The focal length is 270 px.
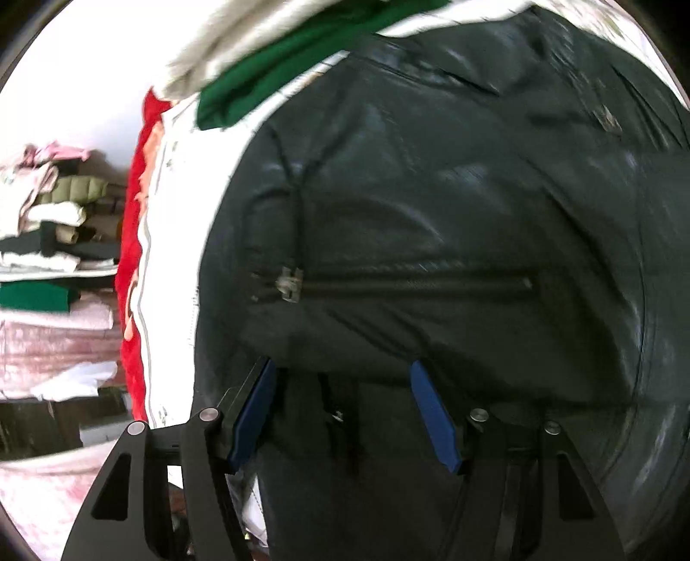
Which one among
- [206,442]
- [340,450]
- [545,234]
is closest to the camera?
[206,442]

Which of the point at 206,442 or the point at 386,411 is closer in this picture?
the point at 206,442

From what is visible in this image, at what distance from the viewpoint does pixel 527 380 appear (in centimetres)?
8.7

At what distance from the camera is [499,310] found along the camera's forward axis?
0.097 m

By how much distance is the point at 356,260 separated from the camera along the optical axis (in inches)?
5.15

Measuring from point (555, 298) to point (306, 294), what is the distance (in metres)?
0.122

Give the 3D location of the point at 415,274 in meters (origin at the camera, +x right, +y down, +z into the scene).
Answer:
(0.033, -0.008, 0.115)

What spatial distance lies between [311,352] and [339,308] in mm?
29

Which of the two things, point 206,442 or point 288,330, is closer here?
point 206,442

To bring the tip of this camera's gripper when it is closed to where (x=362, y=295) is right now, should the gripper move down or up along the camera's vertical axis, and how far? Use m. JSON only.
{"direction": "up", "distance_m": 0.035}

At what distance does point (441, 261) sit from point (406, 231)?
22 mm

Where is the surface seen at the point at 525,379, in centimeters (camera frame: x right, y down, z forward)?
(7.6, 3.6, 8.7)

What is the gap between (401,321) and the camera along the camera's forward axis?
0.118 meters

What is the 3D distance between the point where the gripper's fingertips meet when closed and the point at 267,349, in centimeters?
5.0

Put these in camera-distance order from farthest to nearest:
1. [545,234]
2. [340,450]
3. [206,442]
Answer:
[340,450] → [545,234] → [206,442]

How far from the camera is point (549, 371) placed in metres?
0.082

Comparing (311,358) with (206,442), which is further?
(311,358)

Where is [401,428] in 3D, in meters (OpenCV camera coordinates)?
(0.028, 0.064, 0.112)

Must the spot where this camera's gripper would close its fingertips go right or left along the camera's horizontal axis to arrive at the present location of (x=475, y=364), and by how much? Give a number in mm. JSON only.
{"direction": "right", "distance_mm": 55}

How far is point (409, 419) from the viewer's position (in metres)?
0.111

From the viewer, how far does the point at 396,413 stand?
114 mm

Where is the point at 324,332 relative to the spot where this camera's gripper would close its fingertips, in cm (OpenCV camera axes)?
(-1.0, -1.6, 0.7)

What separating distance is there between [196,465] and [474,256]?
0.121 meters

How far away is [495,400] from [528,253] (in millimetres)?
63

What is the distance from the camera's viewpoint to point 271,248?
0.159 meters

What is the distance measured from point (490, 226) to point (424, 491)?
0.416 ft

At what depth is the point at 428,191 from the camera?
11.6 centimetres
